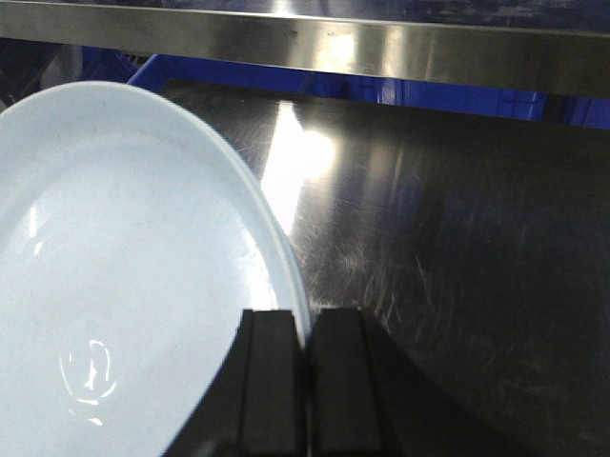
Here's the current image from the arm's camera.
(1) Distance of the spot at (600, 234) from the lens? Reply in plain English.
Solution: From the viewpoint of this photo, the spot at (600, 234) is 35.7 cm away.
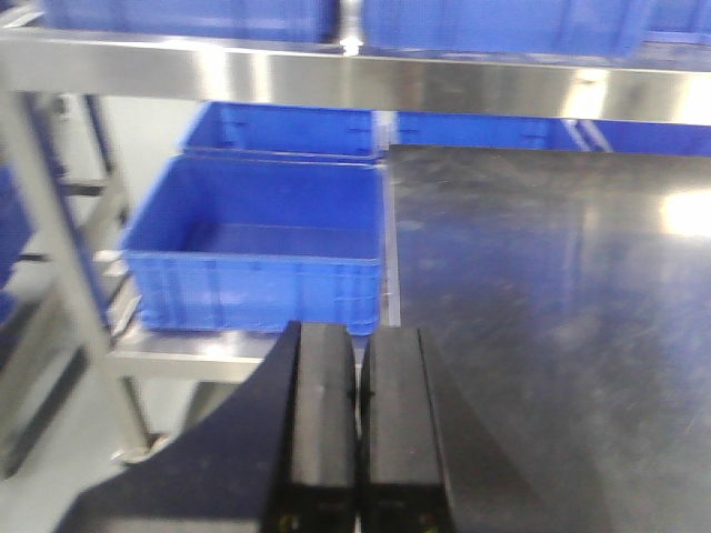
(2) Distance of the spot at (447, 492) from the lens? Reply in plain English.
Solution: From the viewpoint of this photo, the spot at (447, 492) is 6.9 cm away.
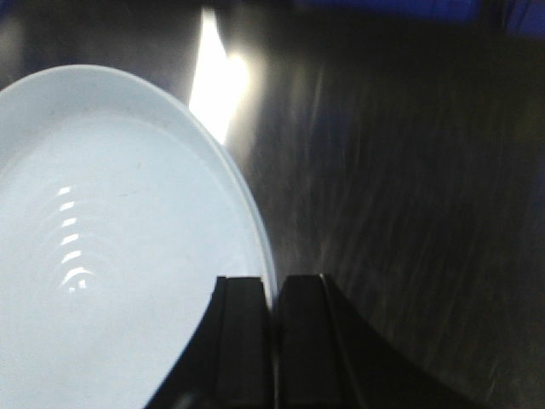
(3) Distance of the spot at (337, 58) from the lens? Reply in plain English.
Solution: From the viewpoint of this photo, the spot at (337, 58) is 31.7 cm away.
